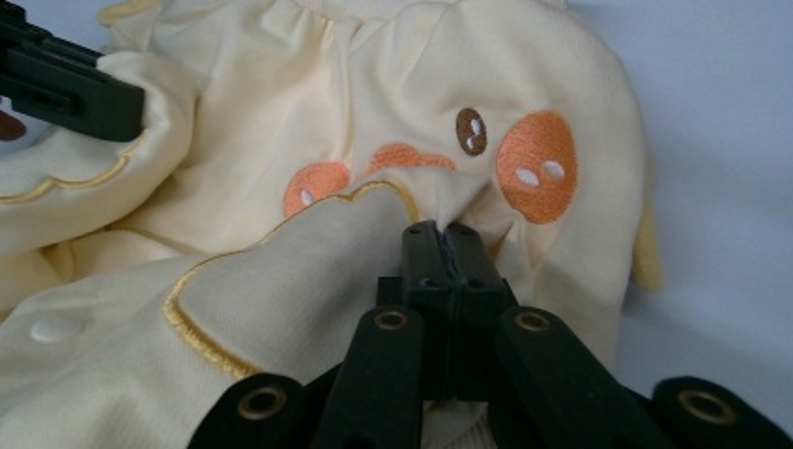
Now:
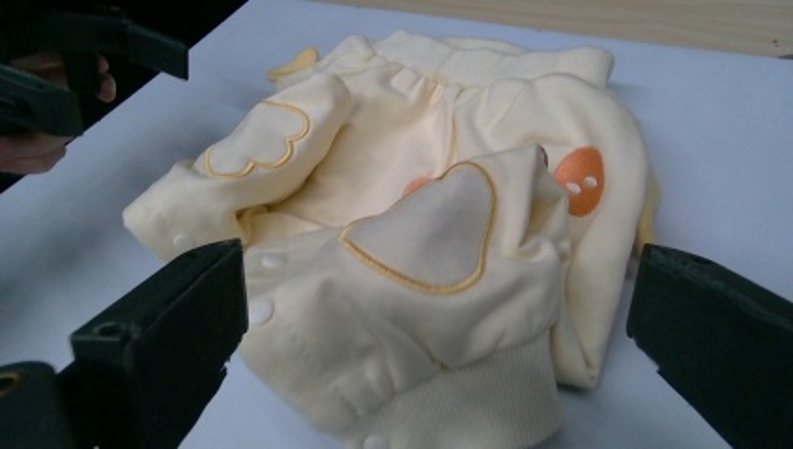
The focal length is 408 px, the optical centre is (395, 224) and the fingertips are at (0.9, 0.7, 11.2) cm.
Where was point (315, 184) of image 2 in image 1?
[171, 183]
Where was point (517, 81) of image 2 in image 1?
[433, 6]
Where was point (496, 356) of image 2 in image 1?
out of view
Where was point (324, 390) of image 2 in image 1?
out of view
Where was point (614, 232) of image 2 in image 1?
[600, 259]
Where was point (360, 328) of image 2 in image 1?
out of view
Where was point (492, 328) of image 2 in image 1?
out of view
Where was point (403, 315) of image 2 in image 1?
out of view
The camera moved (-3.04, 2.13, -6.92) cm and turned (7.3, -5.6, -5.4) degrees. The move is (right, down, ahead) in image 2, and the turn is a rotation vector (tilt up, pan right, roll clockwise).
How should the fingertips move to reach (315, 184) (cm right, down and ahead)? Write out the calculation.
In image 1: (171, 183)
Lens distortion: small
Without the rotation = (171, 183) rotated by (-7.3, 5.6, 5.4) degrees = (224, 218)
Disparity in x = 224 - 315 = -91 px
Pixels from centre = 224 - 395 = -171 px
Depth = (focal length * move right - pixels from centre * move ahead) / disparity = (408 * (-3.04) - (-171) * (-6.92)) / (-91) = (-1240.32 - 1183.32) / (-91) = -2423.64 / (-91) = 26.6 cm
Right of the camera = (x - centre x) * depth / focal length = (315 - 395) * 26.6 / 408 = -5.2 cm
Down from the camera = (y - centre y) * depth / focal length = (184 - 224) * 26.6 / 408 = -2.6 cm
From the fingertips = (right, down, depth) - fingertips = (-5.2, -2.6, 26.6) - (0.9, 0.7, 11.2) = (-6.1, -3.3, 15.4) cm
Would the fingertips close on that exact spot? no
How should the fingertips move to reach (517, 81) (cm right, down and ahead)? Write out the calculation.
In image 1: (433, 6)
Lens distortion: small
Without the rotation = (433, 6) rotated by (-7.3, 5.6, 5.4) degrees = (488, 72)
Disparity in x = 488 - 517 = -29 px
Pixels from centre = 488 - 395 = 93 px
Depth = (focal length * move right - pixels from centre * move ahead) / disparity = (408 * (-3.04) - 93 * (-6.92)) / (-29) = (-1240.32 - (-643.56)) / (-29) = -596.76 / (-29) = 20.6 cm
Right of the camera = (x - centre x) * depth / focal length = (517 - 395) * 20.6 / 408 = 6.2 cm
Down from the camera = (y - centre y) * depth / focal length = (81 - 224) * 20.6 / 408 = -7.2 cm
From the fingertips = (right, down, depth) - fingertips = (6.2, -7.2, 20.6) - (0.9, 0.7, 11.2) = (5.3, -7.9, 9.4) cm
Would the fingertips close on that exact spot? no
